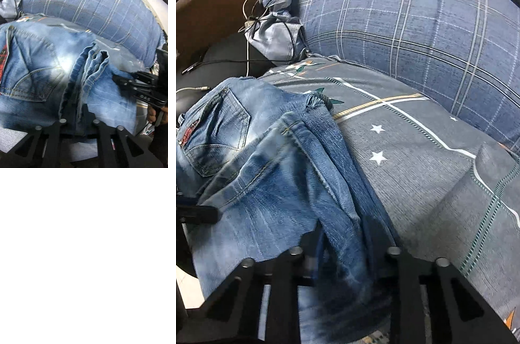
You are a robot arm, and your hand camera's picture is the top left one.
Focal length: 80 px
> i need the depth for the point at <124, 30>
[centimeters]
35.2 cm
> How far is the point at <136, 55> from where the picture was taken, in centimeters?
48.6 cm
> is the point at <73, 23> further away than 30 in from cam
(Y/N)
N
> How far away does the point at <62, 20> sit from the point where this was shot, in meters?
0.289 m
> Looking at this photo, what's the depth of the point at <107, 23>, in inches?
12.8 in
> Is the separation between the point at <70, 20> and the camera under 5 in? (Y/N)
N
